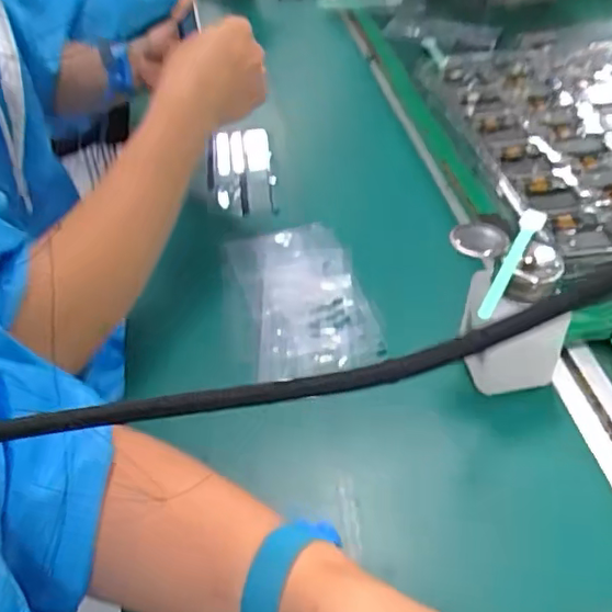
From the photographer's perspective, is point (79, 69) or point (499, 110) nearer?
point (499, 110)

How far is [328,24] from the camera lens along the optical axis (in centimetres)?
88.6

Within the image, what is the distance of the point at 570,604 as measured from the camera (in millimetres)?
350

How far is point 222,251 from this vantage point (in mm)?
585

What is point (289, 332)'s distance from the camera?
499 mm

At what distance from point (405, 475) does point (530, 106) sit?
0.442m

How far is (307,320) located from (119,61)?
13.96 inches

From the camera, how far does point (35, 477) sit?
30.7 cm

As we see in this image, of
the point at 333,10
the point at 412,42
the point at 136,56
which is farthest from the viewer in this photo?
the point at 333,10

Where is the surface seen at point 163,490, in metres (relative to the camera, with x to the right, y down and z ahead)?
(-0.075, 0.098, 0.346)

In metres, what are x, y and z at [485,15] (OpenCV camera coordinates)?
(0.241, -0.390, 0.881)

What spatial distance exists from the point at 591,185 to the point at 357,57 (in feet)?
1.203

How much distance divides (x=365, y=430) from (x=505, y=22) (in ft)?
2.158

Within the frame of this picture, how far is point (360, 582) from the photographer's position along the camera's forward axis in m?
0.288

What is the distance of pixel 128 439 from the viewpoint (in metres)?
0.368

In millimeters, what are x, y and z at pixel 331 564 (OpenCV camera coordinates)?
(12, 118, 298)

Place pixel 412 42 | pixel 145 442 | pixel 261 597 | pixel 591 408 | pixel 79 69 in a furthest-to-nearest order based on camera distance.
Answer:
pixel 412 42 → pixel 79 69 → pixel 591 408 → pixel 145 442 → pixel 261 597

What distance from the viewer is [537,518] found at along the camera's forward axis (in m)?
0.389

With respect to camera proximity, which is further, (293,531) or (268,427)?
(268,427)

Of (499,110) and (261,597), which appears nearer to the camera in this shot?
(261,597)

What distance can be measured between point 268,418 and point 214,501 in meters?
0.130

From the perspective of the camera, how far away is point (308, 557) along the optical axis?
0.301 metres

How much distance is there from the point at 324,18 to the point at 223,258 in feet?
1.574
